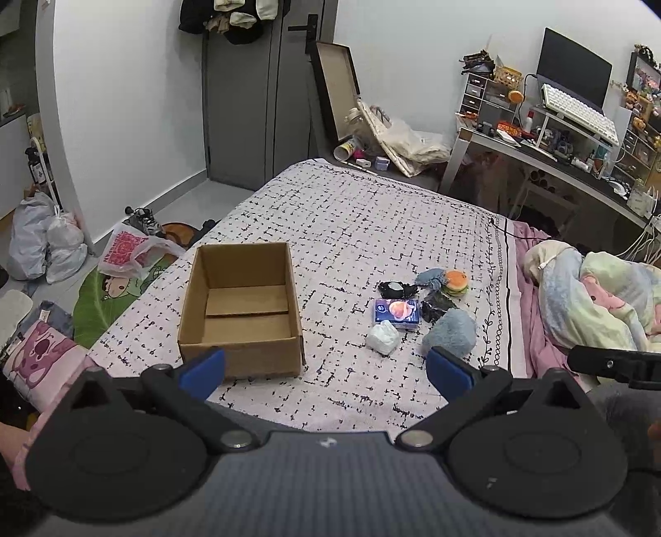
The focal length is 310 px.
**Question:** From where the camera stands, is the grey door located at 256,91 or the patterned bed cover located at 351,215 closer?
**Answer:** patterned bed cover

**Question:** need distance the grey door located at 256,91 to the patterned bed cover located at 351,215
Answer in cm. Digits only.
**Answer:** 112.9

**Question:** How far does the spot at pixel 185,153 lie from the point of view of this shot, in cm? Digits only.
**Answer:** 157.7

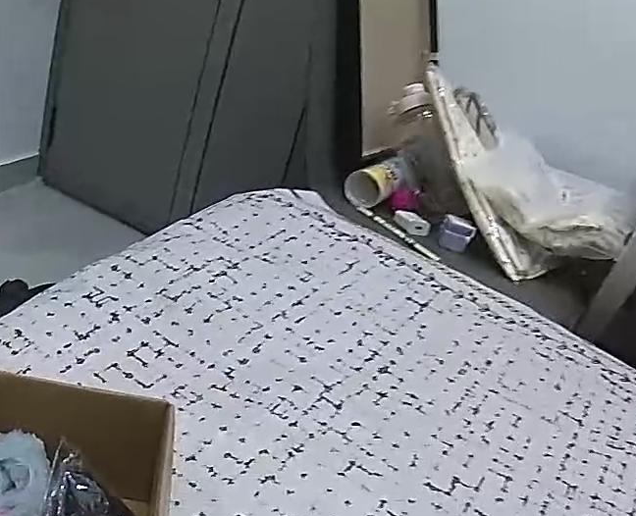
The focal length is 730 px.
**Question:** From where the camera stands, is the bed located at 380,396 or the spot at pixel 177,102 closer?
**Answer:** bed located at 380,396

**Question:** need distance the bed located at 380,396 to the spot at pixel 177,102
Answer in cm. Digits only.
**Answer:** 116.8

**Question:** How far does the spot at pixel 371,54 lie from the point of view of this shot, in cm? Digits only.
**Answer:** 110.9

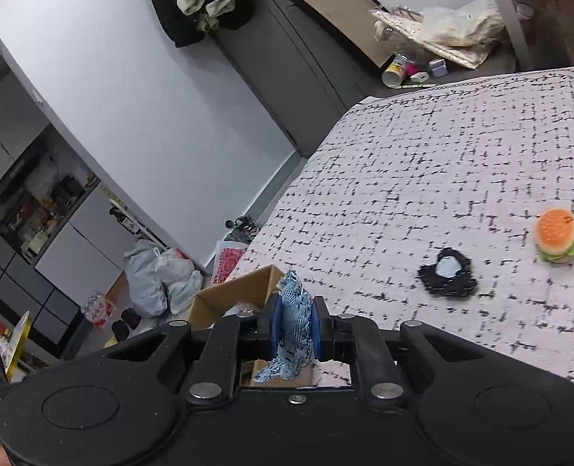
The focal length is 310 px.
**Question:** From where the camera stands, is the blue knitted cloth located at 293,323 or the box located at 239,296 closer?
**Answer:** blue knitted cloth

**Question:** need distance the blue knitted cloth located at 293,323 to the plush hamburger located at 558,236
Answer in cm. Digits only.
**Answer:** 26.2

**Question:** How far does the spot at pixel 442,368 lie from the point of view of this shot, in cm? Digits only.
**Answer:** 6.0

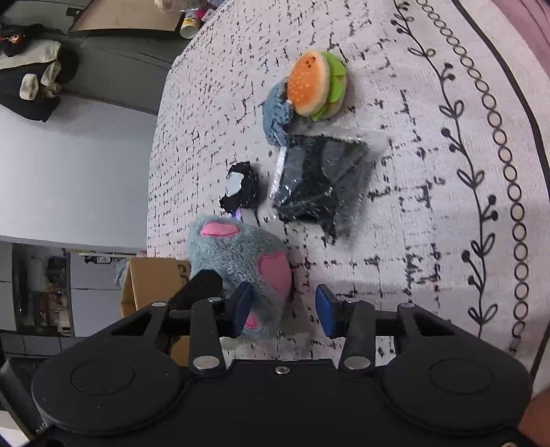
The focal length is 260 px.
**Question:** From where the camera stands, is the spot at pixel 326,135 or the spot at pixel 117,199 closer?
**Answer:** spot at pixel 326,135

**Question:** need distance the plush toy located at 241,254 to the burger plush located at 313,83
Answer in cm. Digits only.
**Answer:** 12.7

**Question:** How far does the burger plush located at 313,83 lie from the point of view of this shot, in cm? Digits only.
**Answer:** 15.4

